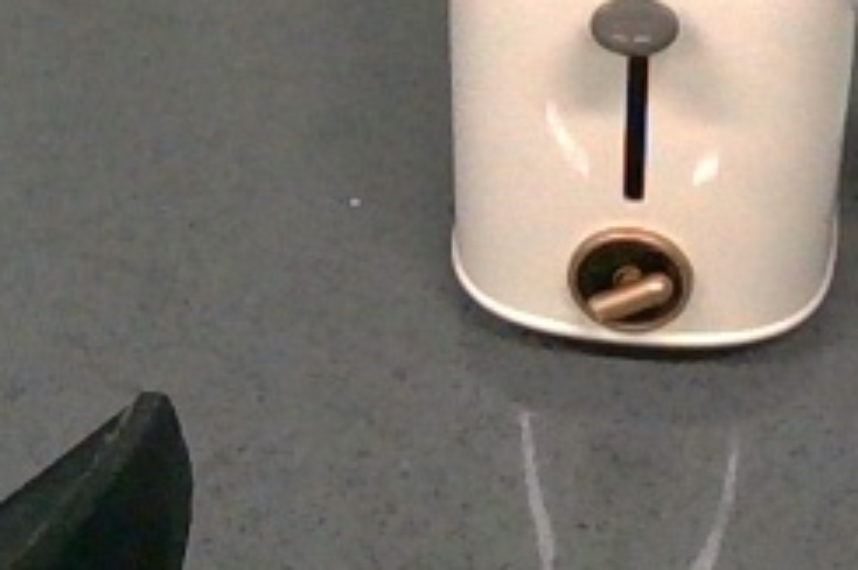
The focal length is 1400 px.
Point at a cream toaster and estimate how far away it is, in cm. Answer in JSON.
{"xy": [653, 15], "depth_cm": 38.3}
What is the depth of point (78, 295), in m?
0.50
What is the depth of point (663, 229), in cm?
43.2
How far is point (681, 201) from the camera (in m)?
0.43
